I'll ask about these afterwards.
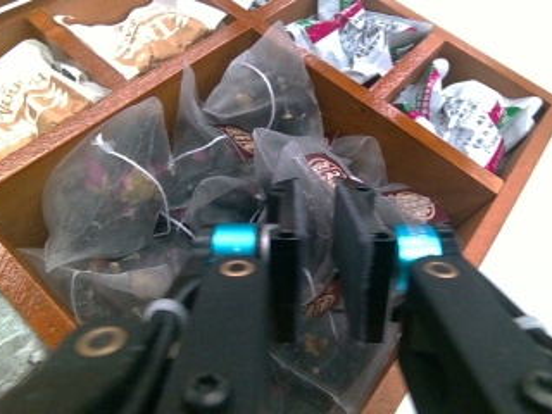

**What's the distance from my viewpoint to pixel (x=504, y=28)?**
about 271 millimetres

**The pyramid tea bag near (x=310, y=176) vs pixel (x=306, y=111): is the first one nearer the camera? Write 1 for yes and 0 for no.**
1

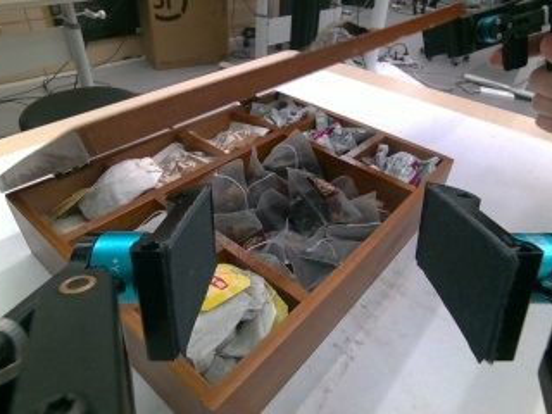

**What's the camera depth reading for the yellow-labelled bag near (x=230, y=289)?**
about 184 millimetres

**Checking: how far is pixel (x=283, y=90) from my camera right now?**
about 534 millimetres

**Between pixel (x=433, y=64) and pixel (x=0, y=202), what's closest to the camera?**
pixel (x=0, y=202)

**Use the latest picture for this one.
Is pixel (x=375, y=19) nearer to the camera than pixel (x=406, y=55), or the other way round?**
pixel (x=375, y=19)

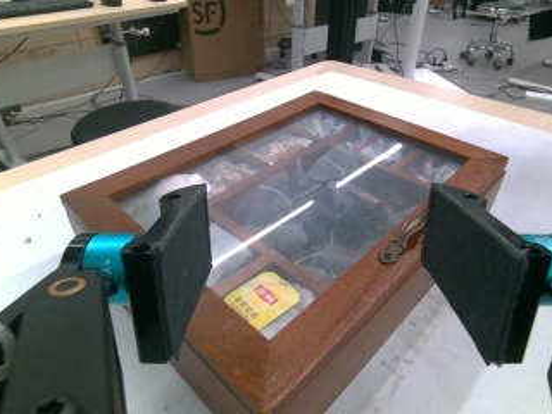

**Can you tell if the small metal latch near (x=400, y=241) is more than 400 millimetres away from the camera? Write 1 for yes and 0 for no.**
0

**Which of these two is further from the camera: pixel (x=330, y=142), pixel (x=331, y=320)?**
pixel (x=330, y=142)

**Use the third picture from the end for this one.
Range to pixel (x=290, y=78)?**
about 145 millimetres

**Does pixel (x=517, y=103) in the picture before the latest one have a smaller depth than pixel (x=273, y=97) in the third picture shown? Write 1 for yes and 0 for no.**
0

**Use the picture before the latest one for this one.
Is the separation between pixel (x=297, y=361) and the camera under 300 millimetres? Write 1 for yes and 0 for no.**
1

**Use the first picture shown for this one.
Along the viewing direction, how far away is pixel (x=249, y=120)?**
about 138 millimetres

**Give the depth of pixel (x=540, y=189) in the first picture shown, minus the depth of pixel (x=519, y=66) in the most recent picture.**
-2782 millimetres

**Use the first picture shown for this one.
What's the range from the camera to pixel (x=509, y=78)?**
about 164 millimetres

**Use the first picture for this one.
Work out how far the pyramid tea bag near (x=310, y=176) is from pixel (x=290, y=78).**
about 49 millimetres

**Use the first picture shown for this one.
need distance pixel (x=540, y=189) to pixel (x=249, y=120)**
about 169 millimetres

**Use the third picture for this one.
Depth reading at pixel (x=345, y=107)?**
about 366 millimetres

